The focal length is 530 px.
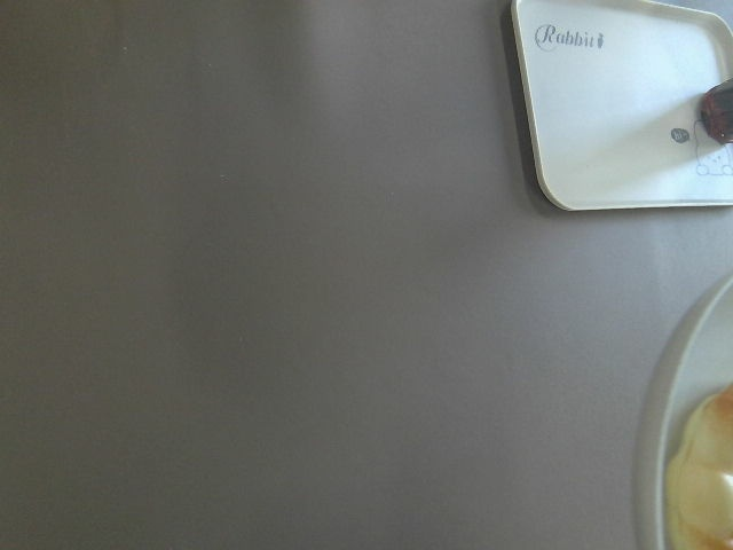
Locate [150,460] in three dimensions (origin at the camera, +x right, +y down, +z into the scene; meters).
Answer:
(-0.136, 0.114, 0.335)

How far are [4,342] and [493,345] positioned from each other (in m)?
0.342

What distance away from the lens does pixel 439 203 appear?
0.439m

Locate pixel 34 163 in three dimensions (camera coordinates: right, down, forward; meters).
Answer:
(-0.209, -0.072, 0.335)

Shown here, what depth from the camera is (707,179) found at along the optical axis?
565 millimetres

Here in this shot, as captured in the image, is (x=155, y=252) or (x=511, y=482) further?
(x=511, y=482)

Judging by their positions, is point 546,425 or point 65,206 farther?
point 546,425

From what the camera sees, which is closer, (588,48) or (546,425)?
(546,425)

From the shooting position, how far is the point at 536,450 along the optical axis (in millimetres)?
438

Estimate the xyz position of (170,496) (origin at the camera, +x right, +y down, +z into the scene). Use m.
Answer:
(-0.124, 0.138, 0.335)

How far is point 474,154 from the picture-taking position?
45.9cm

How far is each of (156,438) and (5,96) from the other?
236mm

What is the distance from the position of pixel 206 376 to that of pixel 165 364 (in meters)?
0.027

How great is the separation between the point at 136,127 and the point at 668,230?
19.34 inches

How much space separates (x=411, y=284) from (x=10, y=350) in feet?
0.887

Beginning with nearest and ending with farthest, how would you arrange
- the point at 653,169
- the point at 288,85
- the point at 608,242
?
1. the point at 288,85
2. the point at 608,242
3. the point at 653,169

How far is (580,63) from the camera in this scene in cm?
52.0

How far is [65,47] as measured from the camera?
0.351 meters

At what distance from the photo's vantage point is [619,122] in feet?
1.730

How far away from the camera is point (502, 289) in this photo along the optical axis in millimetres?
449

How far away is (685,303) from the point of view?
1.723 feet

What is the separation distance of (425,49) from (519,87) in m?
0.097

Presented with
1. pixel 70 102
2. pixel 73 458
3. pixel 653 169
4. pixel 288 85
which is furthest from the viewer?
pixel 653 169
